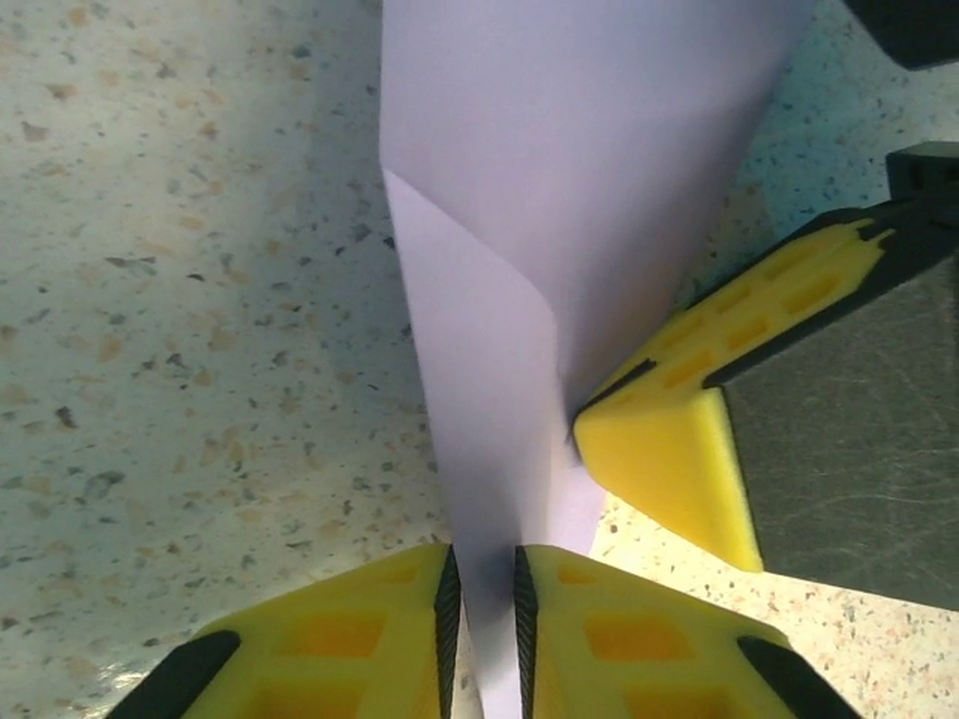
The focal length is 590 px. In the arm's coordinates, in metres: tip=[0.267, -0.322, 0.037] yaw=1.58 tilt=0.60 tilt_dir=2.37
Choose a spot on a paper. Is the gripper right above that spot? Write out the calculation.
Paper: at (564, 141)
Going straight down, the gripper lands at: (432, 522)
Error right in the image ≈ 0.029 m
Error up in the image ≈ 0.077 m
Image right, in the arm's axes = (cos(yaw), sin(yaw)) = (cos(1.58), sin(1.58)) = (-0.009, 1.000)
Image up, in the arm's axes = (-sin(yaw), cos(yaw)) = (-1.000, -0.009)
Move = error right × image right + error up × image up = 0.029 × (-0.009, 1.000) + 0.077 × (-1.000, -0.009) = (-0.077, 0.028) m
New position = tip + move = (0.267, -0.322) + (-0.077, 0.028) = (0.190, -0.294) m
Distance to move = √((-0.077)² + 0.028²) = 0.082 m
Lined up (within 0.02 m)? 0.082 ≥ 0.02, so no
